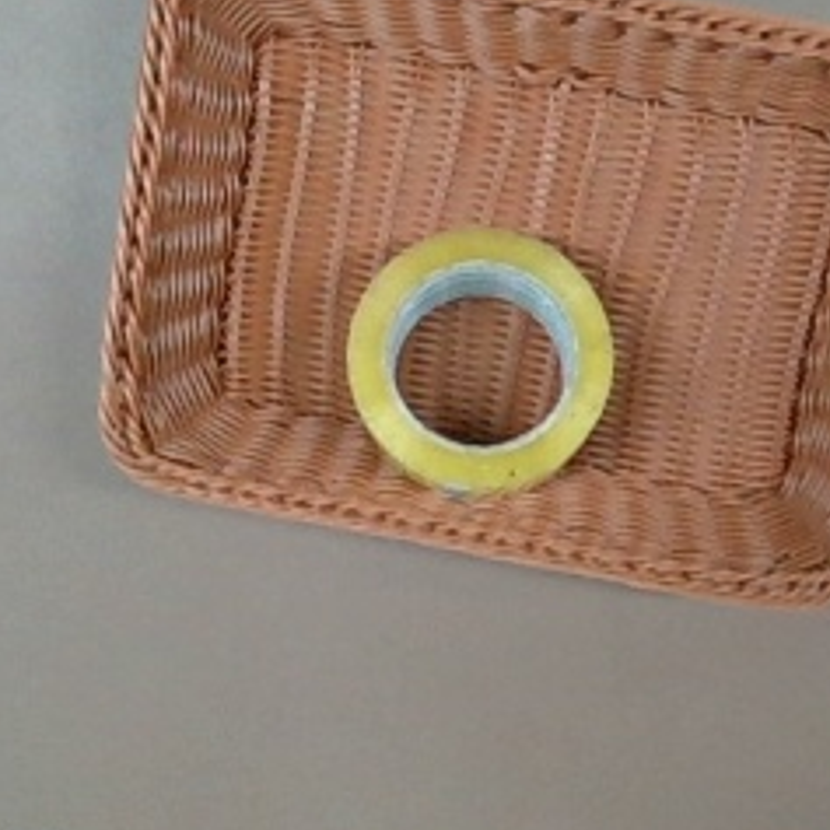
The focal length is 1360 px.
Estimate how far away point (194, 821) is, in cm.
60.6
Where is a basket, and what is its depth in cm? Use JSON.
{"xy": [744, 173], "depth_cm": 56.7}
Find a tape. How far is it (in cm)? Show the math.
Location: (513, 267)
Endpoints: (348, 360), (611, 360)
Size in pixels = 611 - 348 = 263 px
Physical size ≈ 10.3 cm
Depth = focal length × physical size / size in pixels = 1360 × 10.3 / 263 = 53.3 cm
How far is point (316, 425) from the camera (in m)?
0.577
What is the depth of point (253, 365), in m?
0.578
